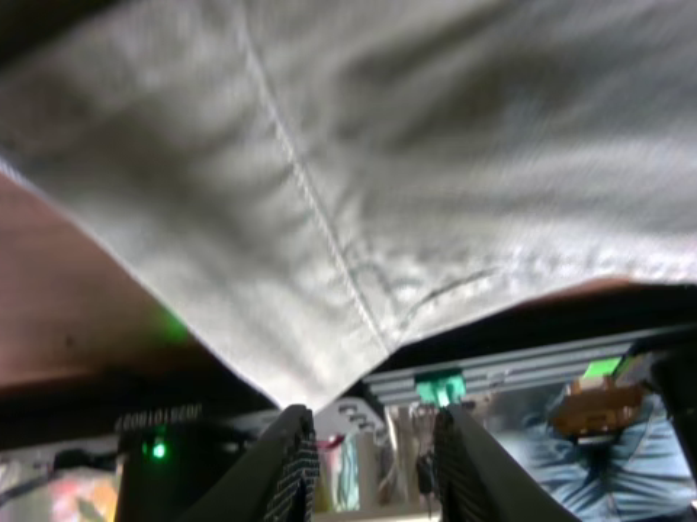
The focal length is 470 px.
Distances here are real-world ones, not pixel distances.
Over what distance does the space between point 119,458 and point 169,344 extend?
84mm

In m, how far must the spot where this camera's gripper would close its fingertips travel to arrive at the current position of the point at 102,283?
0.117

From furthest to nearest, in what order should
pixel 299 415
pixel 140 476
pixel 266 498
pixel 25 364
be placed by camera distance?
pixel 140 476 → pixel 25 364 → pixel 299 415 → pixel 266 498

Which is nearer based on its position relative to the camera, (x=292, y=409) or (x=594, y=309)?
(x=292, y=409)

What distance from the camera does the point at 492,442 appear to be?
0.072 meters

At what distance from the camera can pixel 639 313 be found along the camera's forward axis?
0.198 metres

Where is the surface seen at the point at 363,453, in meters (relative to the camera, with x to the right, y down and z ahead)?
(0.008, 0.104, 0.254)

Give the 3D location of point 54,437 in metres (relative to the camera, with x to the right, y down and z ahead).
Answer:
(-0.142, 0.086, 0.236)

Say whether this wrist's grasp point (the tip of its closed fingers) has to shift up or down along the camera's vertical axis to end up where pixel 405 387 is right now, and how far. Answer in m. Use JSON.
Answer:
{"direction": "down", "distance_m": 0.028}

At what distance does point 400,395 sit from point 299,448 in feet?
0.552

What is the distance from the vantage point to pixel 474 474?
0.213 ft

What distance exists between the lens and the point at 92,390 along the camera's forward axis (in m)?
0.252

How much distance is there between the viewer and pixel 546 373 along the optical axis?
0.750ft

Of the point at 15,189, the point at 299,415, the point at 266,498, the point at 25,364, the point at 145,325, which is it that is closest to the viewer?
the point at 266,498

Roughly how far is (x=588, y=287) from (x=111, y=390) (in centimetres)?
23.7

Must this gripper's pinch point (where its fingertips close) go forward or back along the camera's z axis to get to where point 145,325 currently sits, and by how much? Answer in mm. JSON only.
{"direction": "forward", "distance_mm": 102}

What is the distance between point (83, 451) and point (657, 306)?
0.932ft

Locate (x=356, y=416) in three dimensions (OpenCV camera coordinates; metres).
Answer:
(0.004, 0.074, 0.225)

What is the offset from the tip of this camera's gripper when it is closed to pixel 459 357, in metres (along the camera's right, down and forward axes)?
(0.044, 0.009, 0.112)

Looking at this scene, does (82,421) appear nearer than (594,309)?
No

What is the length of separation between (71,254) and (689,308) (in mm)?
238

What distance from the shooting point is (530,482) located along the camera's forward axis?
0.061 meters

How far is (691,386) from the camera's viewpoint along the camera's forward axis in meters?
0.200

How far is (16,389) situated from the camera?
0.248m

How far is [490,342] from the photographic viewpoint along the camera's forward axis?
20.7 centimetres

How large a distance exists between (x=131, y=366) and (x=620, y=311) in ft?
0.751

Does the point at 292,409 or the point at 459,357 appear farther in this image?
the point at 459,357
